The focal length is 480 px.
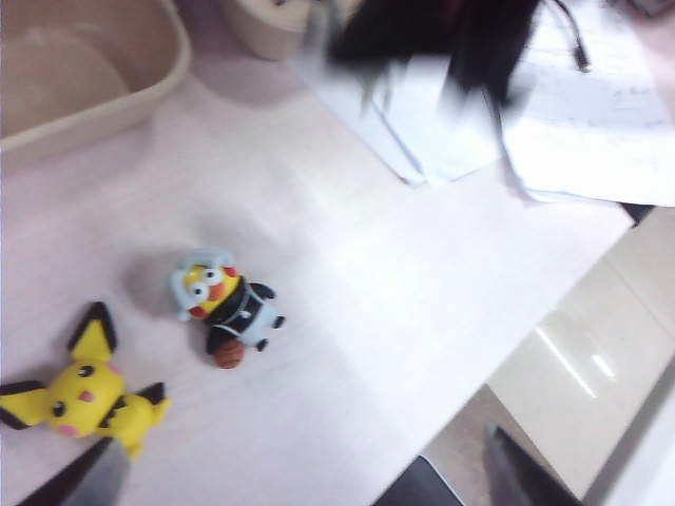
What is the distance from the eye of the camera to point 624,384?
4.076 feet

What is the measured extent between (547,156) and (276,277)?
25.5 cm

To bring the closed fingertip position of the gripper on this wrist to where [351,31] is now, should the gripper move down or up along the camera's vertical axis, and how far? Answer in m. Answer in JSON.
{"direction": "up", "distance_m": 0.132}

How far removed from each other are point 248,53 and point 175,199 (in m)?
0.127

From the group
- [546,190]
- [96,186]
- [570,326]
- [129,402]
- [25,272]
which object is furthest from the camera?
[570,326]

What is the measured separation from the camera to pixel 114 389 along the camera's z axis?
0.212m

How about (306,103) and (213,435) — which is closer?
(213,435)

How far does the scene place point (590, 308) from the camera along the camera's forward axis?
1303mm

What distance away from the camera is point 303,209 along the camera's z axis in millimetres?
305

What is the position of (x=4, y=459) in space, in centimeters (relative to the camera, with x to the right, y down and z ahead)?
(-15.0, 9.0, 21.0)

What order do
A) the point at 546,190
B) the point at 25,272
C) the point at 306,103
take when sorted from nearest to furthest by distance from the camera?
1. the point at 25,272
2. the point at 306,103
3. the point at 546,190

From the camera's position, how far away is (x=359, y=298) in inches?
11.61

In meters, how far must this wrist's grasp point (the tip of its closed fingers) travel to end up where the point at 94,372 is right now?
0.154

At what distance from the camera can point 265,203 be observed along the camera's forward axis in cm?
29.8

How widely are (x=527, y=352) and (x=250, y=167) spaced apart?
106.3cm

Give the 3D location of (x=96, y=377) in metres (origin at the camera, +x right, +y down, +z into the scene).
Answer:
(-0.109, 0.054, 0.209)

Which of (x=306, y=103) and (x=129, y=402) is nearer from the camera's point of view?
(x=129, y=402)

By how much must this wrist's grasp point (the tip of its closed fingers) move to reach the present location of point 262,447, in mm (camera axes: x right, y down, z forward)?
(-34, 61, 151)

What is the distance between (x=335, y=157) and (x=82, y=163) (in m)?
0.153

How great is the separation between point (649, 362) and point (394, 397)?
1303 millimetres

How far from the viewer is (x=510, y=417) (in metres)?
1.109

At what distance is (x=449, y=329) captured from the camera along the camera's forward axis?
0.307 m

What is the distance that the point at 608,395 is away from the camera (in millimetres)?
1213

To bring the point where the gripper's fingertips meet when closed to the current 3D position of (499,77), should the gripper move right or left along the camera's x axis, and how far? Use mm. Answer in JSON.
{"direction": "right", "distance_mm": 50}

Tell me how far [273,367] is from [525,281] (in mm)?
191

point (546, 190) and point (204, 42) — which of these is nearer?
point (204, 42)

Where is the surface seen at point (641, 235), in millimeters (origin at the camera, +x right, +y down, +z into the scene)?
(905, -58, 1476)
